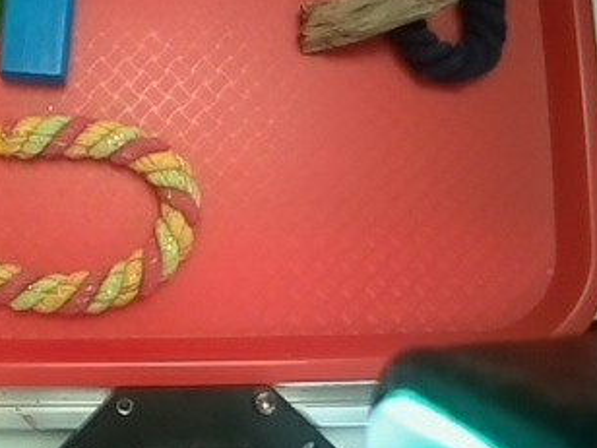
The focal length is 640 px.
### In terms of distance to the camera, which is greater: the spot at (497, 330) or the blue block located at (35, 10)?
the spot at (497, 330)

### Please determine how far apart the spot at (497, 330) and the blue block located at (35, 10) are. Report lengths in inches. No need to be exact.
10 inches

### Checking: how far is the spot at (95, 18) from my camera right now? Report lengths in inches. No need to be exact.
11 inches

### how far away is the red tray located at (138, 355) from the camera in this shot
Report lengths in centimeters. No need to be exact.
25 centimeters

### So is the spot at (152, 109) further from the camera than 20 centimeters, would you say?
yes

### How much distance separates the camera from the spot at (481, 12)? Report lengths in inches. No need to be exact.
12 inches

